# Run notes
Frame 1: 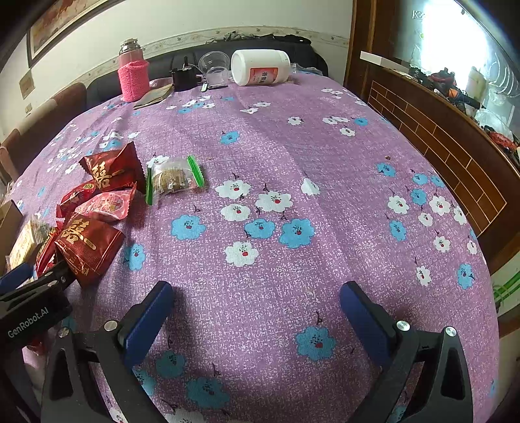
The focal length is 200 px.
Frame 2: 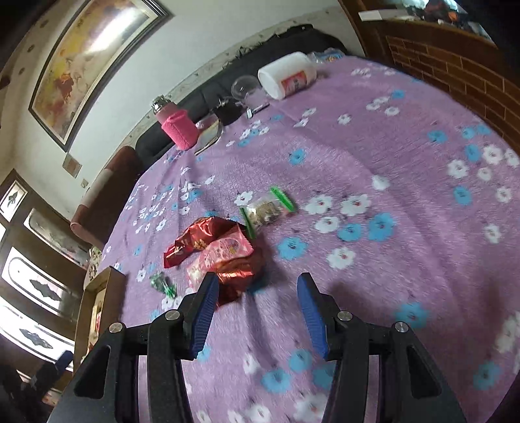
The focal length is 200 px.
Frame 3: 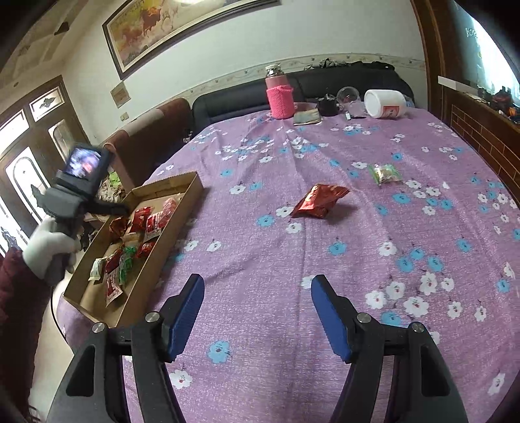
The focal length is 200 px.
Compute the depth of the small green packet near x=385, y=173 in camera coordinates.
24.6 cm
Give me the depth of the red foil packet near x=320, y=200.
22.9 cm
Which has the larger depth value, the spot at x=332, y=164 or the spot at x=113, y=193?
the spot at x=113, y=193
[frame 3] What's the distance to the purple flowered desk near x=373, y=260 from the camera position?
17.9 cm
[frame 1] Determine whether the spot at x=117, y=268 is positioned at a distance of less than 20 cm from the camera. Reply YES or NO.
YES
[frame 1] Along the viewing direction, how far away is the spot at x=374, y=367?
7.8 cm
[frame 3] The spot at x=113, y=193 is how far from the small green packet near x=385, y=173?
210.2 cm
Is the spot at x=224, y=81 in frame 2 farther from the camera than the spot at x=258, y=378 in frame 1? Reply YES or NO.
YES
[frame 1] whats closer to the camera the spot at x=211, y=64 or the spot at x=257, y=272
the spot at x=257, y=272
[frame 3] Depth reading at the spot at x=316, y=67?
117.7 cm
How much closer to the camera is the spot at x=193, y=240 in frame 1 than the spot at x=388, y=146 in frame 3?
18.6 cm
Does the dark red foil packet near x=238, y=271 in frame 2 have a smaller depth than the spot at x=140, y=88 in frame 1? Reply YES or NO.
YES
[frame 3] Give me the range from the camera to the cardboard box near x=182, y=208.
30.1 cm
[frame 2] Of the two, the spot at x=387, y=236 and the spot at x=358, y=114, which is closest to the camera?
the spot at x=387, y=236
